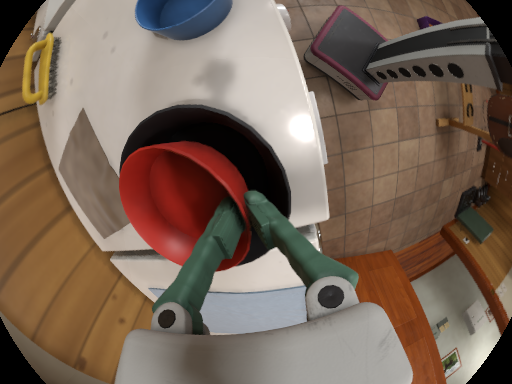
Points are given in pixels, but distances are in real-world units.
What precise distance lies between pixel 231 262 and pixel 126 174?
0.124m

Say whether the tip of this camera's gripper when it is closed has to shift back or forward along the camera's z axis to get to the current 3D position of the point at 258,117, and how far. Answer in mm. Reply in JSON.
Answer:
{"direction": "forward", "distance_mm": 30}

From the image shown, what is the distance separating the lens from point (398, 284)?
1.016 m

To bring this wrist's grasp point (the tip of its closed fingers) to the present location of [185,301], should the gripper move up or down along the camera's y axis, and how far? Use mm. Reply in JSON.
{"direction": "down", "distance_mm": 37}

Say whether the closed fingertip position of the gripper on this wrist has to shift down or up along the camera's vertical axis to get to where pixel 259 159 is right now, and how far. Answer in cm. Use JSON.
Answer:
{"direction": "up", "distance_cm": 4.8}

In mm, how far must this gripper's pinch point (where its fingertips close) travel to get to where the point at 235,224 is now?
21

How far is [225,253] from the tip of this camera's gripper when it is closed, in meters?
0.043

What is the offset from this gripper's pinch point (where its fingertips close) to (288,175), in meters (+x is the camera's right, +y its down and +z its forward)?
(0.047, -0.032, 0.059)

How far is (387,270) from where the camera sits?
1186 millimetres

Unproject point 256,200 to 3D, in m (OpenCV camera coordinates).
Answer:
(0.000, 0.006, 0.116)

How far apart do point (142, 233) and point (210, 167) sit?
12.6 cm

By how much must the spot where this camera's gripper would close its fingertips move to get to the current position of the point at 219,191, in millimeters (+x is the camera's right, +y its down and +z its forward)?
(-23, -14, 15)

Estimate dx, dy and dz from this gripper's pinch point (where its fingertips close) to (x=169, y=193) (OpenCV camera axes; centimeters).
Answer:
(-8.0, -1.2, 2.7)

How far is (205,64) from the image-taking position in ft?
0.455

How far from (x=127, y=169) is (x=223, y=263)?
0.123 m

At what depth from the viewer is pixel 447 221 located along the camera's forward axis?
1.208 meters

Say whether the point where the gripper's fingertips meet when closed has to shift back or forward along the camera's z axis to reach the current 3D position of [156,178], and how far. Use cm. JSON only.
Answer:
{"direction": "forward", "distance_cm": 2.0}

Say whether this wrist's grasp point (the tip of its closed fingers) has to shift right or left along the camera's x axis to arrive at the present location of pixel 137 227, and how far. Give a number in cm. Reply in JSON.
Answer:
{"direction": "left", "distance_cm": 11.7}

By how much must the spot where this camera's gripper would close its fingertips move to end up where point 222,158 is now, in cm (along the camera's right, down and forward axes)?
(-1.6, -3.9, -0.7)

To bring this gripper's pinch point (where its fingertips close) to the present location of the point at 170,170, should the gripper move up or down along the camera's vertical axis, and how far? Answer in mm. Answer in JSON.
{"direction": "up", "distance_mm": 33}
